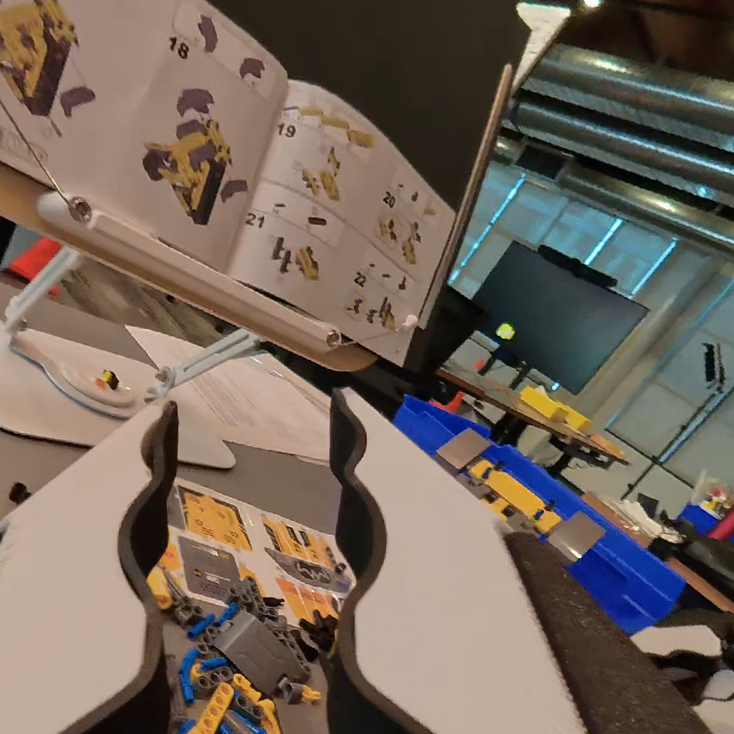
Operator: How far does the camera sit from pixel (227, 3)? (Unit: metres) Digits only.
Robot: 0.375
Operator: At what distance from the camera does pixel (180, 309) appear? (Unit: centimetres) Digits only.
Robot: 394.7
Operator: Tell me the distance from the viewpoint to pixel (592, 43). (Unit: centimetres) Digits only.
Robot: 568.5
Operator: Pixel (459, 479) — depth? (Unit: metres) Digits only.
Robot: 0.496
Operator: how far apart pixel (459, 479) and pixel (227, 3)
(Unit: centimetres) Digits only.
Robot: 34.8
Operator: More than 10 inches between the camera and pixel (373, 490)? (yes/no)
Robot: No
